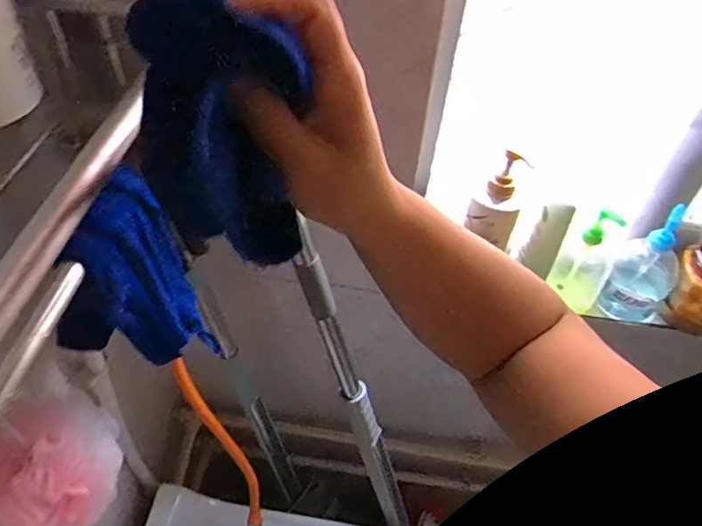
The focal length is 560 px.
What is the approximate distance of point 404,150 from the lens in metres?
0.632

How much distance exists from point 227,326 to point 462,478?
22.00 inches

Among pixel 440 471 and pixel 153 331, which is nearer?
pixel 153 331

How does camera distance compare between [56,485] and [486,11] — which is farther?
[486,11]

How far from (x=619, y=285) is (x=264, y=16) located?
2.398 feet

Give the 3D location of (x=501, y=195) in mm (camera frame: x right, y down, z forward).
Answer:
(182, -82, 680)

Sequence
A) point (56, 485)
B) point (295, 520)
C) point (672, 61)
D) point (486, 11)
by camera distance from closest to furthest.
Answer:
point (56, 485) < point (672, 61) < point (486, 11) < point (295, 520)

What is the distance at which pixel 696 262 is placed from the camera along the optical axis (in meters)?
0.734

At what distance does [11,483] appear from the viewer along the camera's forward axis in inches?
18.10

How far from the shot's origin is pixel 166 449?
954 millimetres

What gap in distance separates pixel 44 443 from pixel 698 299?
77.7 centimetres

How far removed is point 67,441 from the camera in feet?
1.590

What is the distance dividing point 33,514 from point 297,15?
0.459m

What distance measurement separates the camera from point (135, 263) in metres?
0.415

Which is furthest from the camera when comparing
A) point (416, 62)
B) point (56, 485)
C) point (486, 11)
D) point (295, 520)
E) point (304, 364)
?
point (304, 364)

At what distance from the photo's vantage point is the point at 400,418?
102.1 centimetres

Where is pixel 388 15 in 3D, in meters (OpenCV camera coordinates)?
(0.034, -0.227, 0.513)

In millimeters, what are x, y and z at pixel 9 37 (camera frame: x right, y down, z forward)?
(-217, -143, 348)

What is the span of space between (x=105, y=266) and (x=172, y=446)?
66.8cm

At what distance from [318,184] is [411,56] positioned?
336 millimetres

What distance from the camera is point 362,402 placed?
74.1 cm

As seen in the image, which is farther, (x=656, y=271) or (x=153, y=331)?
(x=656, y=271)

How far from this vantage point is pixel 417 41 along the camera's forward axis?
52.9 cm
